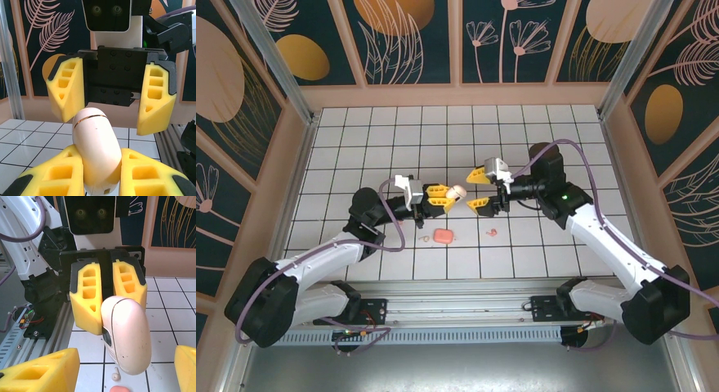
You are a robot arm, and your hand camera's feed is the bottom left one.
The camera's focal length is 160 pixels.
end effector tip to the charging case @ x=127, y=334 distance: 11 millimetres
